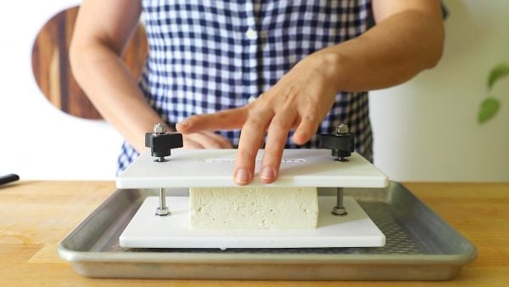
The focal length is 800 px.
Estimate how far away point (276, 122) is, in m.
0.695
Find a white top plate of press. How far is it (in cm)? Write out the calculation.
Position in the image: (223, 171)
Opposite edges: (124, 171), (386, 177)
Apparent size = sqrt((386 - 124)^2 + (177 - 171)^2) = 262 px
Physical size ≈ 21.6 cm
Depth = focal length * physical size / apparent size = 800 * 21.6 / 262 = 66.0 cm
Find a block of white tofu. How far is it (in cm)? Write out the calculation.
Position in the image: (254, 207)
Opposite edges: (189, 207), (316, 207)
Apparent size = 316 - 189 = 127 px
Physical size ≈ 10.7 cm
Depth = focal length * physical size / apparent size = 800 * 10.7 / 127 = 67.4 cm
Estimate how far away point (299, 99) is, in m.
0.723
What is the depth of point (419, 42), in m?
0.901
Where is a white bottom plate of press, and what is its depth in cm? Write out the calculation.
Position in the image: (224, 239)
Opposite edges: (125, 229), (379, 229)
Apparent size = 379 - 125 = 254 px
Physical size ≈ 21.0 cm
Depth = focal length * physical size / apparent size = 800 * 21.0 / 254 = 66.1 cm
